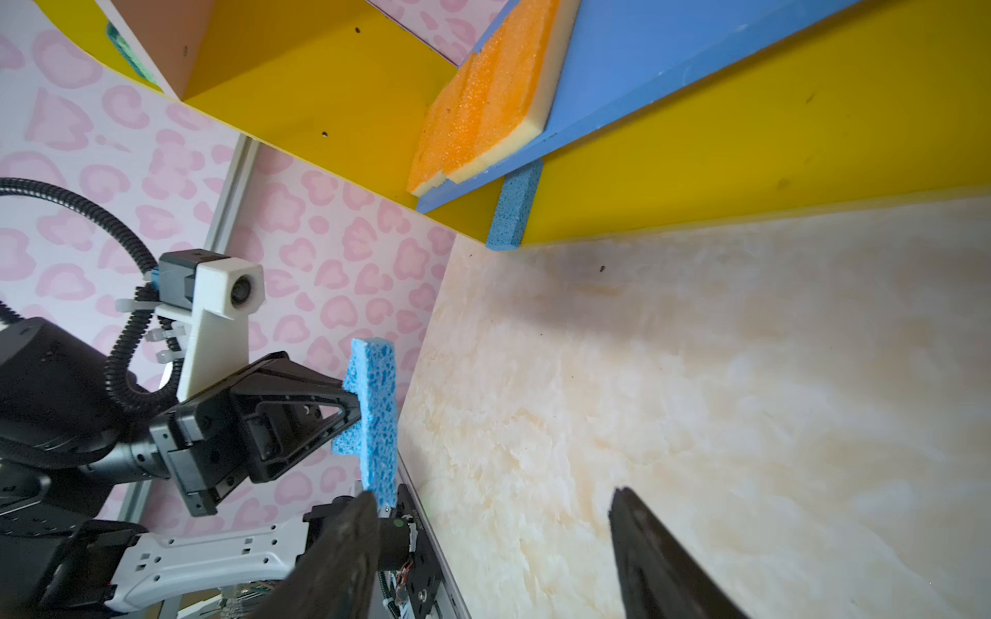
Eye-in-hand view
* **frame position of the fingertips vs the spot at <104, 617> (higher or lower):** Higher
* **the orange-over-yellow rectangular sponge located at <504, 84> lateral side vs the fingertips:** Right
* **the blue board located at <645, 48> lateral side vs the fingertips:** Right
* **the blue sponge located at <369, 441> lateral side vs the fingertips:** Left
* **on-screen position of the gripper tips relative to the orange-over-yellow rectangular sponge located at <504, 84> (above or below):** Below
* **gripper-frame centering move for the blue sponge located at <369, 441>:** 2.9 in left and 3.1 in down
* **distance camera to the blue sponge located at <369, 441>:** 8.5 in
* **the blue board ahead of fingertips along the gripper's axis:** 5.2 in
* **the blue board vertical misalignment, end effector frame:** 4.6 in up
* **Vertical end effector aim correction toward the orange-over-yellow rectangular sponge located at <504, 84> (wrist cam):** Up
